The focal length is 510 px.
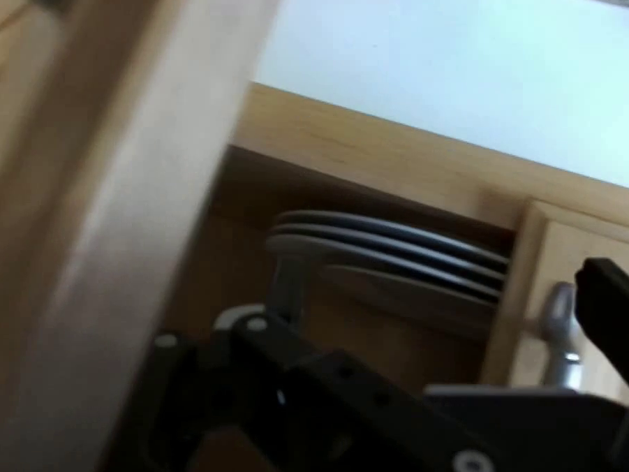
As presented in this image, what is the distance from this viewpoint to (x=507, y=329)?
9.11 inches

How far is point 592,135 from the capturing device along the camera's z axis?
596 millimetres

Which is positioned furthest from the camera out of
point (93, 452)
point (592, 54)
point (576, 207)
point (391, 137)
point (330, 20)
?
point (330, 20)

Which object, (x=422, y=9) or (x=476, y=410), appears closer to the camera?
(x=476, y=410)

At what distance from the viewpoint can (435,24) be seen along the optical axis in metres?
0.656

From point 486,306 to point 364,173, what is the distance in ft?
0.325

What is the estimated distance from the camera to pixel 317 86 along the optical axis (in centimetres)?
67.3

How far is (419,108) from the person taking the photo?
2.102 feet

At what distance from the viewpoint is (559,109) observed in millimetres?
608

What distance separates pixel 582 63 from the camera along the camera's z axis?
2.011 feet

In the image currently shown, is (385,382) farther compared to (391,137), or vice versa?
(391,137)

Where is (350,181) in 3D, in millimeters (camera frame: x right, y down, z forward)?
(20, -30, 283)

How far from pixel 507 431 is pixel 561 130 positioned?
23.84 inches

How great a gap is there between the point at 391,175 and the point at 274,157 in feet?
0.221

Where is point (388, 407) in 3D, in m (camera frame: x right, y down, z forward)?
(0.012, 0.028, 0.083)

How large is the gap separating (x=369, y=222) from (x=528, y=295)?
0.093 meters

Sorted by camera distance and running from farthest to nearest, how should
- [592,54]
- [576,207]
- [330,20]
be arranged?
[330,20] > [592,54] > [576,207]

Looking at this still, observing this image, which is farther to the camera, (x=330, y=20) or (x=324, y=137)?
(x=330, y=20)

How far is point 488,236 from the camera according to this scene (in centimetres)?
27.4

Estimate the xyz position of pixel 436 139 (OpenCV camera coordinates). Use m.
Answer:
(0.068, -0.054, 0.280)

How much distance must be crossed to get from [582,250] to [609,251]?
0.012 metres

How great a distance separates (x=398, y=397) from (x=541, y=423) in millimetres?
26

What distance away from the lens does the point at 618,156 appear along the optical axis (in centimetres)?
58.6
